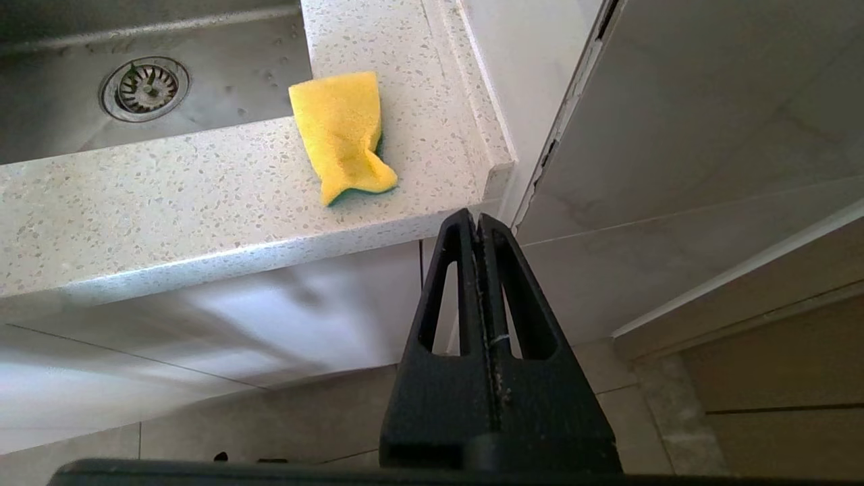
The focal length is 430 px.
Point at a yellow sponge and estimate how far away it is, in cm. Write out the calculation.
Position in the image: (344, 128)
Endpoints: (304, 146), (382, 130)
Span in pixels = sqrt((382 - 304)^2 + (146 - 130)^2) = 80 px
Actual span ≈ 5.0 cm
Distance from the camera = focal length * actual span / span in pixels = 430 * 5.0 / 80 = 26.9 cm
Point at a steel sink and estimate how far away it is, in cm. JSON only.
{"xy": [55, 115], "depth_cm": 58.6}
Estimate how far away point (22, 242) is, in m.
0.256
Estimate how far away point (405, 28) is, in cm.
32.8
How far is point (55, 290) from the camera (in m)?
0.246
